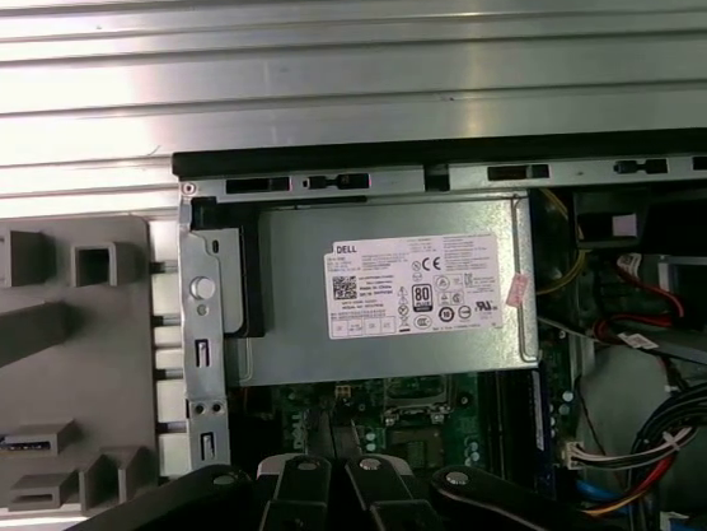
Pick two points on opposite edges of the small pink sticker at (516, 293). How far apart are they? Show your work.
Physical size ≈ 1.5 cm
Opposite edges: (513, 305), (522, 274)
Apparent size = √((522 − 513)² + (305 − 274)²) = 32 px
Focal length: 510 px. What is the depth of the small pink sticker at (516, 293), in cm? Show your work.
Depth = focal length × physical size ÷ apparent size = 510 × 1.5 ÷ 32 = 23.9 cm
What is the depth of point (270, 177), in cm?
21.3
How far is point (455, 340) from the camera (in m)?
0.222
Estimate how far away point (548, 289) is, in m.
0.322
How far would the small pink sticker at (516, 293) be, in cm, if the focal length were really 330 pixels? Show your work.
Depth = focal length × physical size ÷ apparent size = 330 × 1.5 ÷ 32 = 15.5 cm
